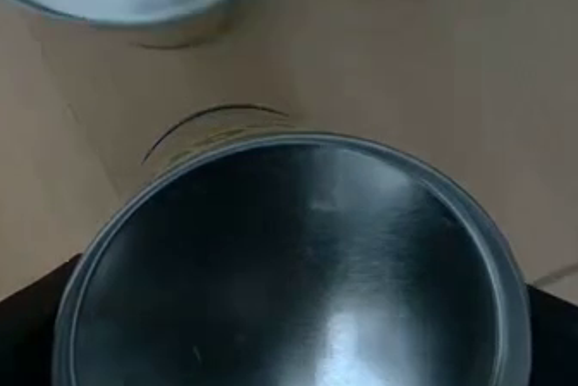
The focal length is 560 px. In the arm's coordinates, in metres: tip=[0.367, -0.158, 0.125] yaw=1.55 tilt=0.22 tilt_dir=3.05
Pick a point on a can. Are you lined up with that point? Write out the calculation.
Can: pixel (293, 355)
Going straight down, the gripper lands at: (289, 288)
Offset right in the image ~ -0.003 m
Offset up in the image ~ -0.001 m
Image right, in the arm's axes = (cos(yaw), sin(yaw)) = (cos(1.55), sin(1.55)) = (0.021, 1.000)
Image up, in the arm's axes = (-sin(yaw), cos(yaw)) = (-1.000, 0.021)
Move = offset right * image right + offset up * image up = -0.003 * (0.021, 1.000) + (-0.001) * (-1.000, 0.021) = (0.001, -0.003) m
New position = tip + move = (0.367, -0.158) + (0.001, -0.003) = (0.368, -0.161) m
Length of the move = sqrt(0.001**2 + (-0.003)**2) = 0.003 m
Lined up (within 0.02 m)? 0.003 < 0.02, so yes
